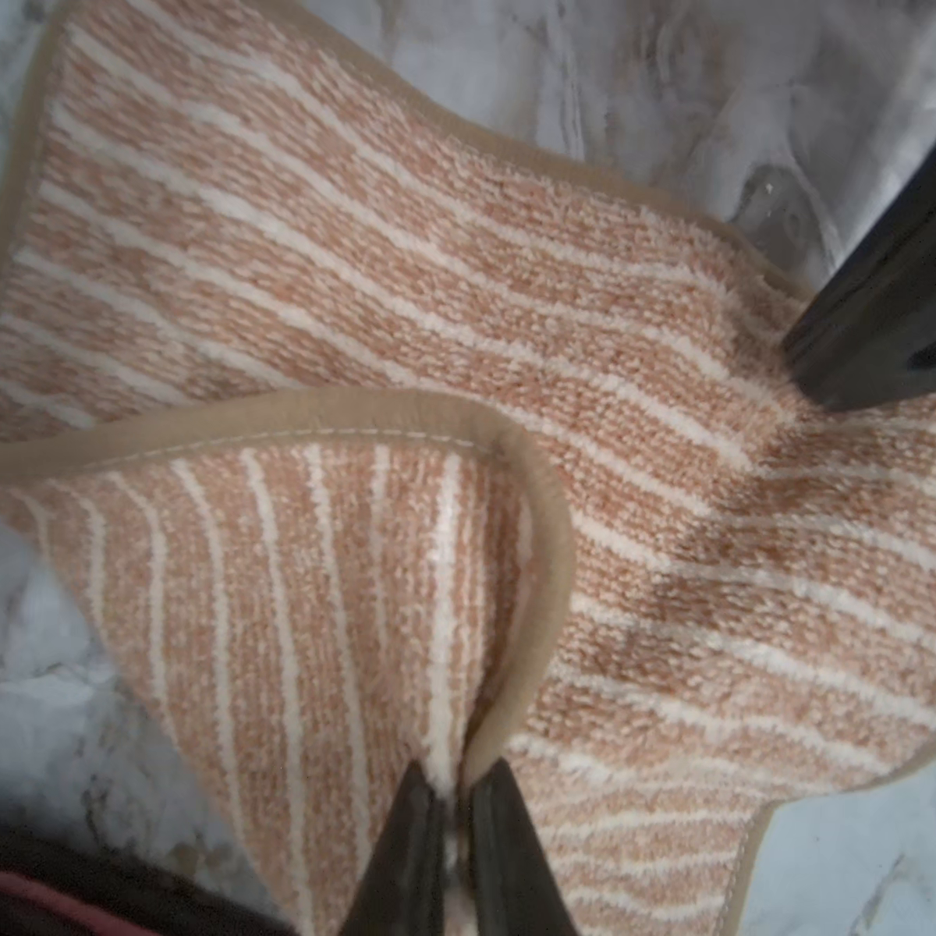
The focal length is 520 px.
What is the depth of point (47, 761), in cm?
12.4
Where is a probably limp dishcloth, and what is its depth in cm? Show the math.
Position in the image: (416, 368)
Opposite edges: (271, 891), (604, 175)
Apparent size = √((604 − 271)² + (891 − 175)²) = 790 px
Real size ≈ 17.2 cm
Distance from the camera = focal length × real size ÷ apparent size = 520 × 17.2 ÷ 790 = 11.3 cm
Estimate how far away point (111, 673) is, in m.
0.123
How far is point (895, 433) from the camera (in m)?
0.108
